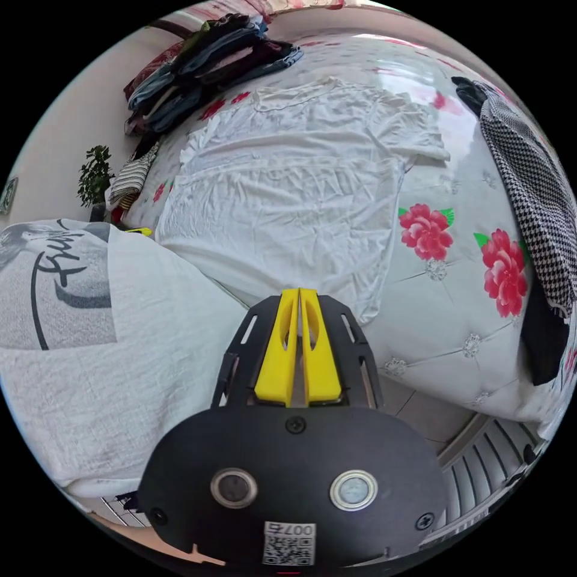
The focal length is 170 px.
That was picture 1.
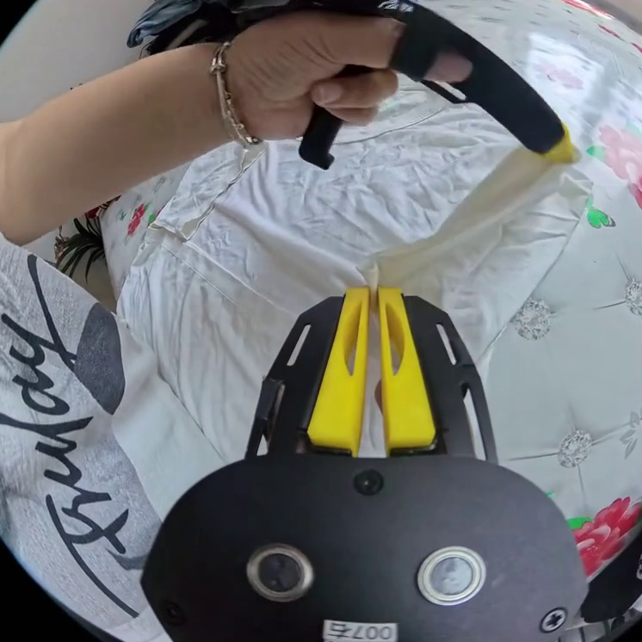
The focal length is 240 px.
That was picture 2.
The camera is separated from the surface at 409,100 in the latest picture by seventeen centimetres.
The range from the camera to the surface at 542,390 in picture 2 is eleven centimetres.
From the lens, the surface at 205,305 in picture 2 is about twenty-four centimetres away.
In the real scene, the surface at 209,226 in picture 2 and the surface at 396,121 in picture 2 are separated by twenty-three centimetres, point to point.
